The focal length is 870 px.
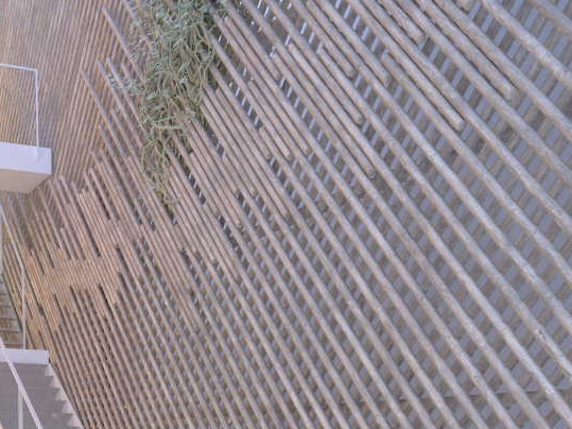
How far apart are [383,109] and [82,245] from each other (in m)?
2.81

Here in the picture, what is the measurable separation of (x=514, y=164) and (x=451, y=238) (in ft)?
1.09

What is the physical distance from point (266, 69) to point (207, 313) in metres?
1.01

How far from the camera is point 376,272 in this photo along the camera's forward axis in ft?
10.6

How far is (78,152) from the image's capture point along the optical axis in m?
6.10

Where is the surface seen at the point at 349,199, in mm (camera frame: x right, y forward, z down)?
(224, 3434, -40)

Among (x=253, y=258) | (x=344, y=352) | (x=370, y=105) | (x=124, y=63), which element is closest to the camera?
(x=344, y=352)

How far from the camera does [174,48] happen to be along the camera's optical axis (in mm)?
4841

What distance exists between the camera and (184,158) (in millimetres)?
4632

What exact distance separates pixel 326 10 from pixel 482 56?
2.94 feet

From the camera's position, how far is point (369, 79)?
345 cm

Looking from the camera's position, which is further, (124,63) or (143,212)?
(124,63)

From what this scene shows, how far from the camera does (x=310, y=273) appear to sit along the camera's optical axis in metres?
3.57

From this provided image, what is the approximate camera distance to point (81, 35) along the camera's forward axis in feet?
20.5

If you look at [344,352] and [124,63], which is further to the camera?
[124,63]

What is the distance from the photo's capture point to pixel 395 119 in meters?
3.42

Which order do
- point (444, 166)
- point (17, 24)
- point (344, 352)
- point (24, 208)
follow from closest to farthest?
point (444, 166) < point (344, 352) < point (24, 208) < point (17, 24)

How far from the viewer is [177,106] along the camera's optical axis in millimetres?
4690

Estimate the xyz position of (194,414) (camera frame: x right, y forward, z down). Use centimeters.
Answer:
(-42, 422, 89)

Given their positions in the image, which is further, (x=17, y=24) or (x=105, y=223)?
(x=17, y=24)

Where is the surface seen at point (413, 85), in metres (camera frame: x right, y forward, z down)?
(0.40, 3.26, -0.36)

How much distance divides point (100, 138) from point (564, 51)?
353 cm

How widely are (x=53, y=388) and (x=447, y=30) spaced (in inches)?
145
